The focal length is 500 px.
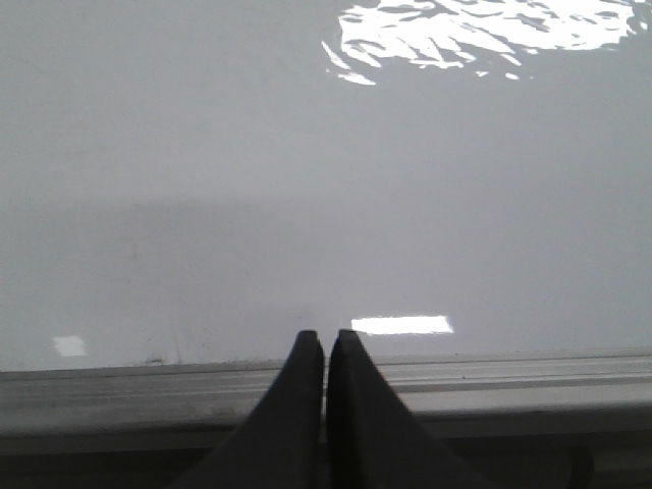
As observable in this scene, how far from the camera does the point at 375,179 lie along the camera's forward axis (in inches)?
7.09

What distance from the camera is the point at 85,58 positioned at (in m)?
0.187

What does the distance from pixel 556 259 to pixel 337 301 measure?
7.8 cm

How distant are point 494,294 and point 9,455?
0.164 m

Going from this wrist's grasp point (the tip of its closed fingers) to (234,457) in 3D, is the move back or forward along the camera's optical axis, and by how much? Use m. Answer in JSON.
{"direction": "back", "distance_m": 0.050}

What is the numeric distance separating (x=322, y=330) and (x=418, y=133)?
0.078 metres

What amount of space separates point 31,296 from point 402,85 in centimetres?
15.1

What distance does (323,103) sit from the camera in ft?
0.603

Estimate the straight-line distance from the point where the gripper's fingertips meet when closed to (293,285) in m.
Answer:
0.062

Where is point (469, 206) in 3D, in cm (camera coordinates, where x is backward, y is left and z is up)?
(-17.9, -5.1, 0.6)

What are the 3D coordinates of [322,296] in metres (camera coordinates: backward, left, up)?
(-0.175, 0.001, -0.025)

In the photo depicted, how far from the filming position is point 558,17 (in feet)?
0.615

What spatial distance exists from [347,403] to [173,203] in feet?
0.392

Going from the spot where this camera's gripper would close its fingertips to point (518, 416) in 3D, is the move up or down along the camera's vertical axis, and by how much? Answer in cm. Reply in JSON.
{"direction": "down", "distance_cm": 2.8}

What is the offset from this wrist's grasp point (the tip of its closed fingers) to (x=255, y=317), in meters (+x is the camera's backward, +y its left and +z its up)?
(-0.058, 0.024, 0.001)

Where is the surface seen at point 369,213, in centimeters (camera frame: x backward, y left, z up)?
(-17.9, -1.5, 0.4)

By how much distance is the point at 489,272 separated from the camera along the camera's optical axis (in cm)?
17.6

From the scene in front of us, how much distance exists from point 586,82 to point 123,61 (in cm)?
16.9

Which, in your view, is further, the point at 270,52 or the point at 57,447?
the point at 270,52

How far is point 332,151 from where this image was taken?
182 millimetres

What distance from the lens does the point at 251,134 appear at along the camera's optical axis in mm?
183

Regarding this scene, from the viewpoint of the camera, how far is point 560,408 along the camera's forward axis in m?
0.160

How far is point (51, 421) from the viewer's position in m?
0.157

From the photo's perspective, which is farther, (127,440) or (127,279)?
(127,279)

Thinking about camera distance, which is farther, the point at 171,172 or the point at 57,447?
the point at 171,172
